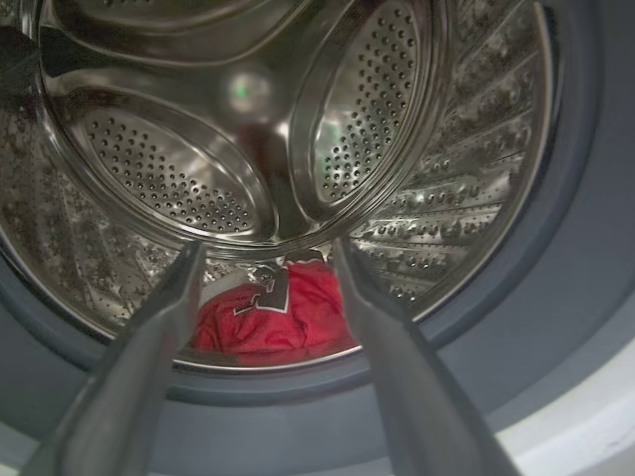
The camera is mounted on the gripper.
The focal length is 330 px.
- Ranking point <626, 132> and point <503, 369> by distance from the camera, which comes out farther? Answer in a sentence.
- From the camera's viewpoint, the farther of point <626, 132> and point <503, 369> is point <503, 369>.
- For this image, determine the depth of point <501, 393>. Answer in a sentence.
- Point <501, 393> sits 21.0 cm from the camera.
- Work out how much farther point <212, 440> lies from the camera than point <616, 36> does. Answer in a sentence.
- The distance from the camera to point <212, 440> minus the distance to point <616, 36> comes out to 5.4 cm.
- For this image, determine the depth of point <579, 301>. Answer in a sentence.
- From where the picture was taken, point <579, 301> is about 19.3 cm away.
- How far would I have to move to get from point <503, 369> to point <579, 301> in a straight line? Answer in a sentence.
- The estimated distance from point <579, 301> to point <503, 369> is 6.0 cm.
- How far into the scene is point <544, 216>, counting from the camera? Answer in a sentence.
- Point <544, 216> sits 22.3 cm from the camera.
